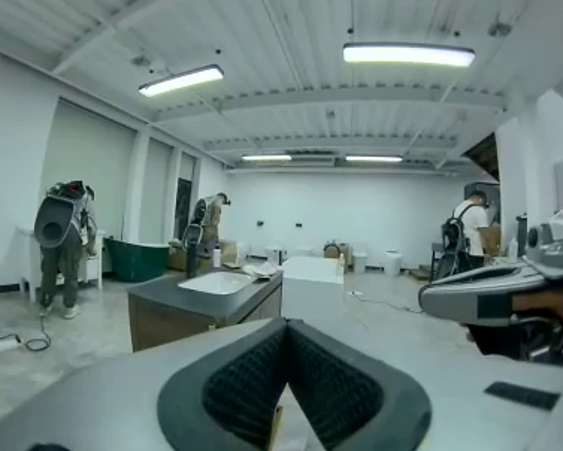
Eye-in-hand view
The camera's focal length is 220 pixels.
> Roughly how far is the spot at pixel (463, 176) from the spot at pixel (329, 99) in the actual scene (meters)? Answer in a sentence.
In the real scene, the spot at pixel (463, 176) and the spot at pixel (329, 99) are separated by 4.240 m, point to point.
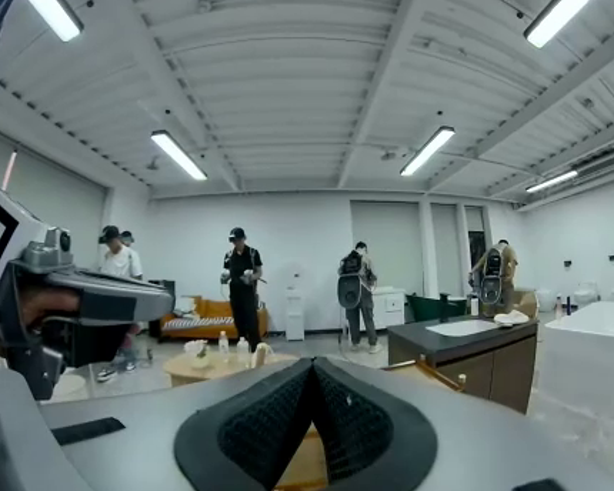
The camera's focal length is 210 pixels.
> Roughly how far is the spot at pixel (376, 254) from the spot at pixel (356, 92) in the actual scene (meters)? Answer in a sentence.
In the real scene, the spot at pixel (376, 254) and the spot at pixel (356, 92) are separated by 2.816 m, point to point.
